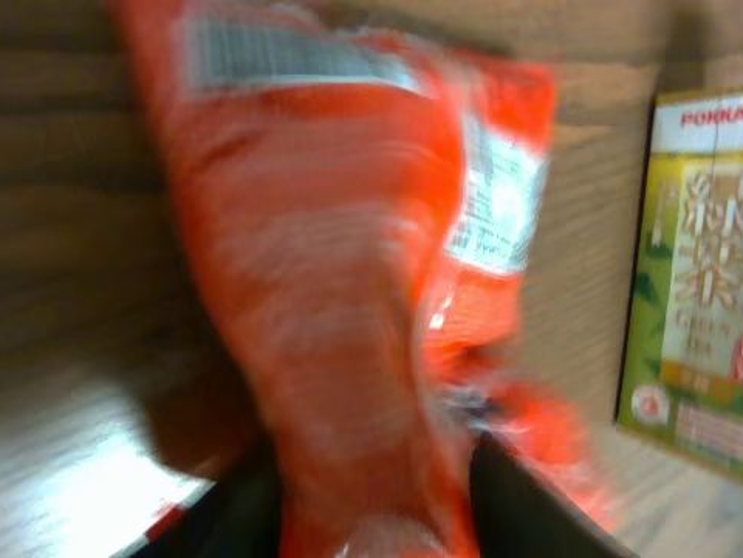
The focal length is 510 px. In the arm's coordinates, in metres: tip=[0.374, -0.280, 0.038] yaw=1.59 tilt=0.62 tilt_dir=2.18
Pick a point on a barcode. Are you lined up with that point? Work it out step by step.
Barcode: pixel (239, 55)
Where the gripper would land if lowered straight down: (367, 457)
Error right in the image: about -0.016 m
Error up in the image: about 0.076 m
Image right, in the arm's axes = (cos(yaw), sin(yaw)) = (cos(1.59), sin(1.59)) = (-0.019, 1.000)
Image up, in the arm's axes = (-sin(yaw), cos(yaw)) = (-1.000, -0.019)
Move = error right * image right + error up * image up = -0.016 * (-0.019, 1.000) + 0.076 * (-1.000, -0.019) = (-0.076, -0.017) m
New position = tip + move = (0.374, -0.280) + (-0.076, -0.017) = (0.298, -0.297) m
Length of the move = sqrt((-0.076)^2 + (-0.017)^2) = 0.078 m
Lined up (within 0.02 m)? 0.078 >= 0.02, so no
